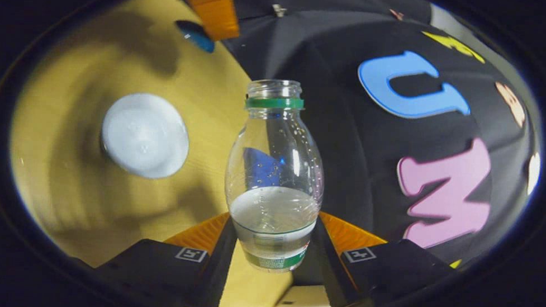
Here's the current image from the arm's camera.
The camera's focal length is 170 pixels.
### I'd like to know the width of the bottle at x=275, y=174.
61 mm

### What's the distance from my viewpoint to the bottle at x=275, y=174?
94 mm

